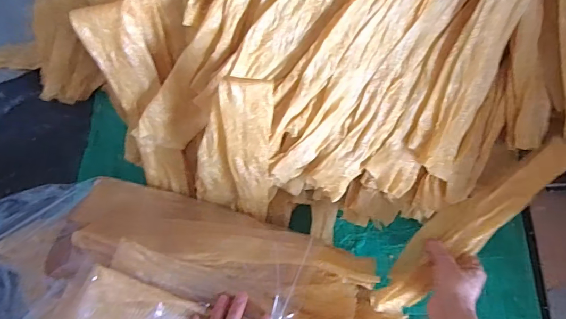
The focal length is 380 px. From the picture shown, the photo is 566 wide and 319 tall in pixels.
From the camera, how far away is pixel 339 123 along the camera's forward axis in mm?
512

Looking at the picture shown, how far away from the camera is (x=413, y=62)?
1.662 ft

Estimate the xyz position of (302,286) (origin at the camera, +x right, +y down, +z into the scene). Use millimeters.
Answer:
(26, 151, 474)

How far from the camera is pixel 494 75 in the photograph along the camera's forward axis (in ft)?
1.715

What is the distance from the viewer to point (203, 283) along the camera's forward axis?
48.9 cm

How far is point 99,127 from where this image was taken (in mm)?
713

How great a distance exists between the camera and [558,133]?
572 millimetres

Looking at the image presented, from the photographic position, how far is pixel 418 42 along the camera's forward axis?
50.2 centimetres

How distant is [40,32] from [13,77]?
15.1 centimetres

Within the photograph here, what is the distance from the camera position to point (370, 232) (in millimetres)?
626

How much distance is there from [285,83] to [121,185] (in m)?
0.291

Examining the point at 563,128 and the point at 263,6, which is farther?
the point at 563,128

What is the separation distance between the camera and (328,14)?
0.474m

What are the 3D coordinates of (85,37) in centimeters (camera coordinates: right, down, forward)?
(-24.1, -15.1, 48.6)

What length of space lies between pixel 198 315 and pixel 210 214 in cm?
14.5

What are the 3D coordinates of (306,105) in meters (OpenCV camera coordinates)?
(0.032, -0.072, 0.496)

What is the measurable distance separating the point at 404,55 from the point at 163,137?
353 mm

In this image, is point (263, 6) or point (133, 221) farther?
point (133, 221)

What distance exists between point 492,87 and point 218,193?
1.415 ft

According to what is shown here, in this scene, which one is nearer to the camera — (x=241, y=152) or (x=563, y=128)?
(x=241, y=152)

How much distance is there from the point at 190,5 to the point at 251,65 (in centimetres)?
10.4
